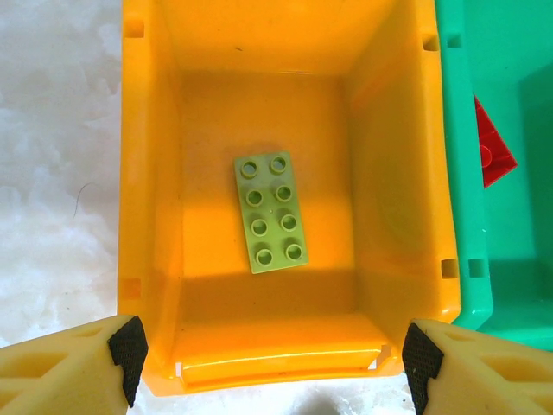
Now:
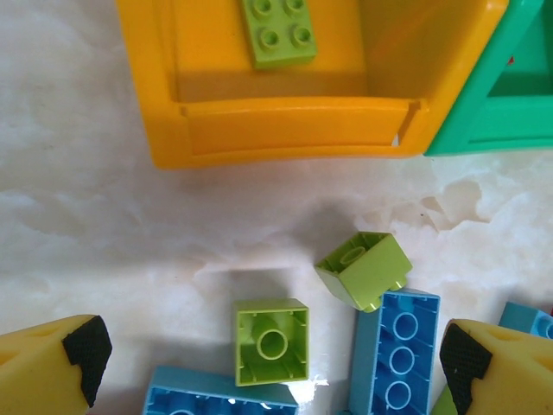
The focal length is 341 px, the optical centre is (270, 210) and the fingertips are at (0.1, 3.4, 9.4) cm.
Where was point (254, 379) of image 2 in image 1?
out of view
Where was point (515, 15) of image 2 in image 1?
[467, 319]
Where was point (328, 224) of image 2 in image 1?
[313, 412]
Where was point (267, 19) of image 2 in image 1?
[263, 236]
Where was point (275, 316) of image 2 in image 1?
out of view
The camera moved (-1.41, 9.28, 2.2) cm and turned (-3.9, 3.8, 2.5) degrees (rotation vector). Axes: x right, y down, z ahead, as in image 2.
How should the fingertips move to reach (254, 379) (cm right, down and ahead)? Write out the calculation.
In image 1: out of view, so can't triangulate
Estimated depth ~ 14.5 cm
Right of the camera = (x - centre x) * depth / focal length = (254 - 270) * 14.5 / 341 = -0.7 cm
Down from the camera = (y - centre y) * depth / focal length = (379 - 210) * 14.5 / 341 = 7.2 cm
Offset = (right, down, depth) - fingertips = (-0.7, 7.2, 14.5) - (0.1, 3.4, 9.4) = (-0.8, 3.8, 5.1) cm
If I closed now, would that point be between the fingertips? no
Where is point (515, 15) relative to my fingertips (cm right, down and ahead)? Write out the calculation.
In image 1: (467, 319)
Lens distortion: small
Corrected for the turn = (467, 319) rotated by (3.9, -3.8, -2.5) degrees = (439, 283)
Parallax in y = 283 - 15 = 268 px
Pixels from centre = 283 - 210 = 73 px
Depth = (focal length * move down - pixels from centre * move ahead) / parallax = (341 * 9.28 - 73 * 2.2) / 268 = (3164.48 - 160.6) / 268 = 3003.88 / 268 = 11.2 cm
Right of the camera = (x - centre x) * depth / focal length = (515 - 270) * 11.2 / 341 = 8.0 cm
Down from the camera = (y - centre y) * depth / focal length = (15 - 210) * 11.2 / 341 = -6.4 cm
Offset = (right, down, depth) - fingertips = (8.0, -6.4, 11.2) - (0.1, 3.4, 9.4) = (7.9, -9.8, 1.8) cm
If I closed now, would that point be between the fingertips? no
